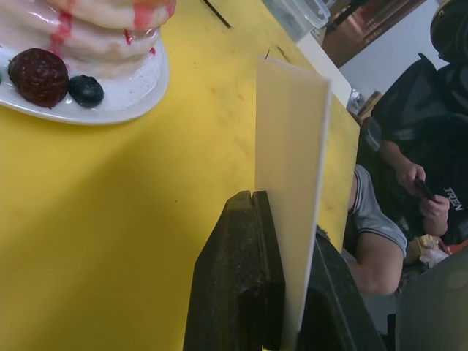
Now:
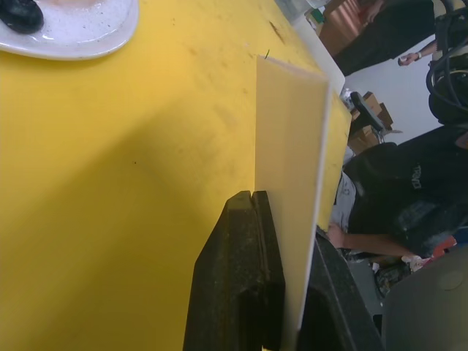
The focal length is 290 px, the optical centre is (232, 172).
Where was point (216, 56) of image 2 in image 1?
[233, 91]
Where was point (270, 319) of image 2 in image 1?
on the gripper
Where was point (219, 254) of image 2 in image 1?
on the gripper
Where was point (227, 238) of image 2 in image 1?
on the gripper
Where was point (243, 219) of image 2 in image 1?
on the gripper
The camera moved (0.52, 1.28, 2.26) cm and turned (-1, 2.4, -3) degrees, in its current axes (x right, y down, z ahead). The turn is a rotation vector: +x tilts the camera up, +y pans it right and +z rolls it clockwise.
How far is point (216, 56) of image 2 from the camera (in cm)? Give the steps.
Match in image 1: (233, 91)
Lens distortion: small
With the camera's turn undone = (233, 91) rotated by (1, -2.4, 3) degrees = (225, 85)
Parallax in y = 85 - 56 = 29 px
Pixels from centre = 85 - 172 = -87 px
Depth = (focal length × move down - pixels from centre × move ahead) / parallax = (290 × 1.28 - (-87) × 2.26) / 29 = (371.2 - (-196.62)) / 29 = 567.82 / 29 = 19.6 cm
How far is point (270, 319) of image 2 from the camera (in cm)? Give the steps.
Match in image 1: it moves with the camera, so can't triangulate
Depth ≈ 5.8 cm
